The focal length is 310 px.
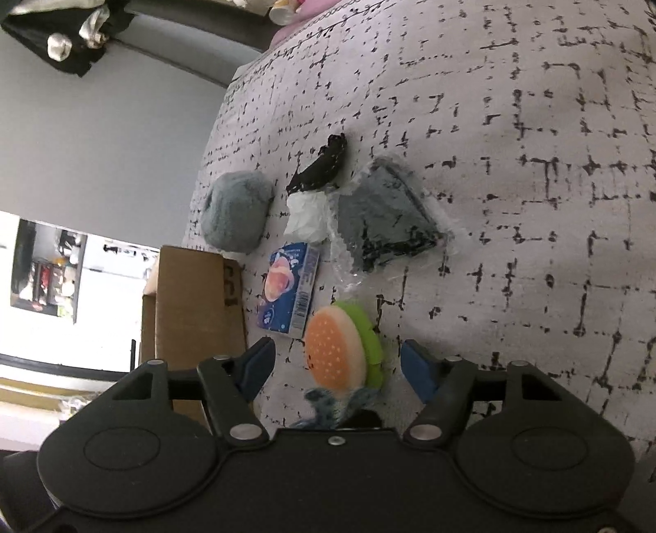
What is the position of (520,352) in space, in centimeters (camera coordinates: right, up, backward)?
(8.9, -3.9, -12.4)

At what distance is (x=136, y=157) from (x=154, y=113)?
9.36 inches

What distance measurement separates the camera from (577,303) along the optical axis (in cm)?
10.9

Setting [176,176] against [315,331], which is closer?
[315,331]

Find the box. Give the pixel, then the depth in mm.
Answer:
[196,312], 286 mm

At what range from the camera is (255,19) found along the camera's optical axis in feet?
1.613

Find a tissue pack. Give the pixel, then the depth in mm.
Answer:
[290,299], 227 mm

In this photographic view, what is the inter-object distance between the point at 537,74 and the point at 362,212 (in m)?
0.147

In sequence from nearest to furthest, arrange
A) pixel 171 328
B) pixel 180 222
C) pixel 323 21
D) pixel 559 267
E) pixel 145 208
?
pixel 559 267 < pixel 171 328 < pixel 323 21 < pixel 145 208 < pixel 180 222

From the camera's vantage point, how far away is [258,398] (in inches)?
10.78

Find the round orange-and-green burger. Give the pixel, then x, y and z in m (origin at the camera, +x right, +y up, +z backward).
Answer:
(340, 356), at (0.002, -0.048, -0.166)

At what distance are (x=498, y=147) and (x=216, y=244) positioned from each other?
284 mm

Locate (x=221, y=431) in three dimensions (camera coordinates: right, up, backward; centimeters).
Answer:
(-2.4, -3.4, -5.5)

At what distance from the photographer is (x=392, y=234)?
0.547 ft

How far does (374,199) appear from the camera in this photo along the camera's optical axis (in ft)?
0.576

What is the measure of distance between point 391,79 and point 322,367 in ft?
0.740

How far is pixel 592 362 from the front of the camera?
98 millimetres

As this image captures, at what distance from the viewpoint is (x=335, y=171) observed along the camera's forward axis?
23.8 cm

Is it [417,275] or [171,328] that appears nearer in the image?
[417,275]

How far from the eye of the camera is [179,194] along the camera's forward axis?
132.5 centimetres
